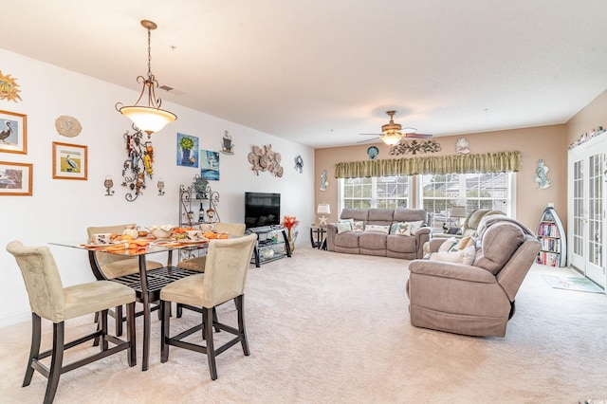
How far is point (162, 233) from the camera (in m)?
2.605
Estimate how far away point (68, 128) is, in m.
3.457
